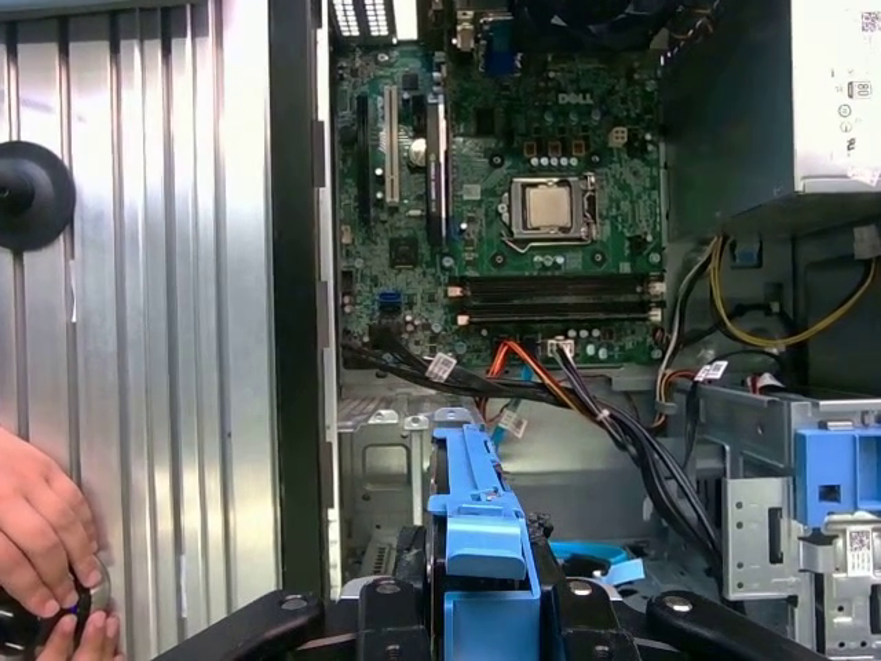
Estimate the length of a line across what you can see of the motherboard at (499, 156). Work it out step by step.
Real size: about 21.0 cm
Edges: (499, 54), (499, 340)
Size in pixels = 340 - 54 = 286 px
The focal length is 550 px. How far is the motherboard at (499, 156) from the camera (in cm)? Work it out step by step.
Depth = focal length * real size / size in pixels = 550 * 21.0 / 286 = 40.4 cm
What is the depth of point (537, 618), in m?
0.114
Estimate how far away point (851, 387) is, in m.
0.361
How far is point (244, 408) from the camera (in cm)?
42.2
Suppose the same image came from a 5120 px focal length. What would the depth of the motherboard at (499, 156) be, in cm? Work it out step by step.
Depth = focal length * real size / size in pixels = 5120 * 21.0 / 286 = 375.9 cm
